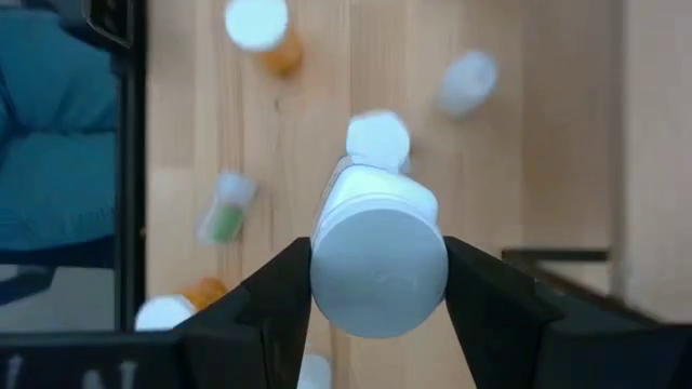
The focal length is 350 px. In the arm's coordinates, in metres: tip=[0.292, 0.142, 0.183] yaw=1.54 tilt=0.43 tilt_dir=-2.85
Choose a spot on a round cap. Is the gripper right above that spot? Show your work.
Round cap: pixel (255, 16)
Spot straight below the gripper: (379, 254)
Gap right in the image ≈ -0.091 m
Gap up in the image ≈ 0.147 m
Image right, in the arm's axes = (cos(yaw), sin(yaw)) = (cos(1.54), sin(1.54)) = (0.031, 1.000)
Image up, in the arm's axes = (-sin(yaw), cos(yaw)) = (-1.000, 0.031)
Move = gap right × image right + gap up × image up = -0.091 × (0.031, 1.000) + 0.147 × (-1.000, 0.031) = (-0.150, -0.086) m
New position = tip + move = (0.292, 0.142) + (-0.150, -0.086) = (0.142, 0.056) m
Distance to move = √((-0.150)² + (-0.086)²) = 0.173 m
Lined up (within 0.02 m)? 0.173 ≥ 0.02, so no
